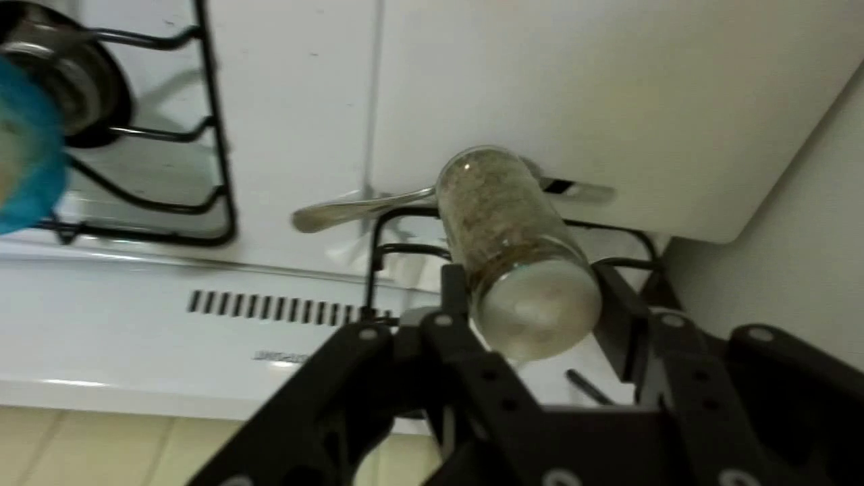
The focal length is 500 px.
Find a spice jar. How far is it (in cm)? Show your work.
Pixel: (503, 210)
Opposite edges: (464, 269), (569, 232)
Size in pixels = sqrt((569 - 464)**2 + (269 - 232)**2) = 111 px
Actual size ~ 3.8 cm
Distance = focal length * actual size / size in pixels = 500 * 3.8 / 111 = 17.1 cm
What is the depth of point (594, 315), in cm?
15.7
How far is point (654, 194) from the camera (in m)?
0.367
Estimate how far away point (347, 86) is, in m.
0.322
